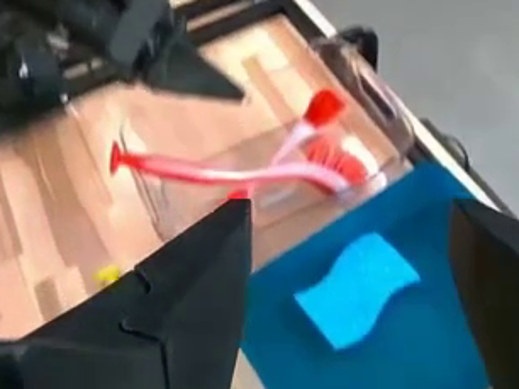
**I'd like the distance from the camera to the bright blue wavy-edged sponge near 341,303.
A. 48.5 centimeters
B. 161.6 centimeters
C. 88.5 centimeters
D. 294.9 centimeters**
A

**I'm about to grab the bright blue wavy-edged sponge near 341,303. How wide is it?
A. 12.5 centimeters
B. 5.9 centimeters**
B

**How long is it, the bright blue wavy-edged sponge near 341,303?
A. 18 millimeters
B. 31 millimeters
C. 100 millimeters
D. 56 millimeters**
C

